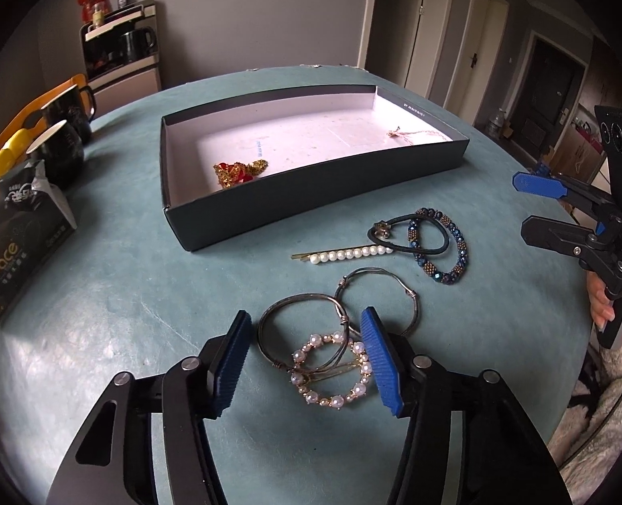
Who's farther from the camera here, pixel <468, 110> or pixel <360, 49>? pixel <468, 110>
Report the depth difference of pixel <494, 213> with respect to pixel <324, 259>. Answer in millimeters. Number only. 52
Say whether pixel <425, 332> is located less than 220 mm from the camera that shot this. Yes
Pixel <471, 143> — depth? Answer in millimeters. Number only. 310
If I'm looking through this camera, how far away is pixel <207, 274>? Answer in millimeters. Number only. 142
